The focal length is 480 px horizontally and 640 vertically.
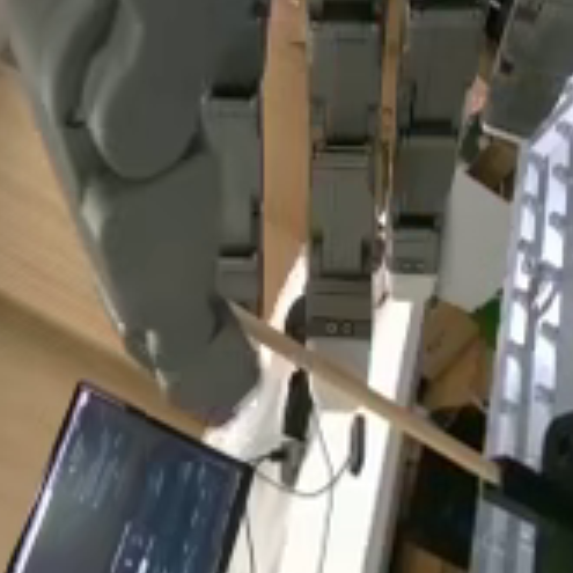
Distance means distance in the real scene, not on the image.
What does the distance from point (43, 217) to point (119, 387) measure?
29.78 inches

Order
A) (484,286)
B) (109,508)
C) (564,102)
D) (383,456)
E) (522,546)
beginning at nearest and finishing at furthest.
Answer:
(522,546) < (564,102) < (383,456) < (484,286) < (109,508)

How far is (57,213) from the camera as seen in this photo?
8.214ft

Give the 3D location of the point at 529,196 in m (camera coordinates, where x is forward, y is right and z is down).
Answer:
(0.277, 0.146, -0.041)

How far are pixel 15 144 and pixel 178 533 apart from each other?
7.617ft

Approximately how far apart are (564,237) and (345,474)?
437mm

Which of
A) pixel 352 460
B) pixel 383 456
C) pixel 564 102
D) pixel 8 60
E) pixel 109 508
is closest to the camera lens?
pixel 564 102

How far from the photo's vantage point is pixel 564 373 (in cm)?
21.0

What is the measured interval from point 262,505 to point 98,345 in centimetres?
161.2

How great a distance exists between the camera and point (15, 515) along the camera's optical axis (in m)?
2.291

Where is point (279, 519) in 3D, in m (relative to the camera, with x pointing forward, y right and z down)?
(0.873, -0.012, 0.323)

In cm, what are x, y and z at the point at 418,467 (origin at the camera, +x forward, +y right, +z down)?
(97.6, 27.7, 28.5)

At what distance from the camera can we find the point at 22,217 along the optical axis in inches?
97.04

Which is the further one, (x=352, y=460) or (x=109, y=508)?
(x=109, y=508)

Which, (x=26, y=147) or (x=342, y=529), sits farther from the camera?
(x=26, y=147)

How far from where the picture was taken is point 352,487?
581mm

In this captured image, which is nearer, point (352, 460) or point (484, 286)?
point (352, 460)

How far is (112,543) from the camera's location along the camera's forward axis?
2.586 ft

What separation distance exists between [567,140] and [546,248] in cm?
5.2

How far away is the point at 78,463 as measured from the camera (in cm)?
81.6

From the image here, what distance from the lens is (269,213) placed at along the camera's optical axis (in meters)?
2.969

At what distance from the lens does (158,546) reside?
788 mm

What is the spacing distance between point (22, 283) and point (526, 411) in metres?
2.559
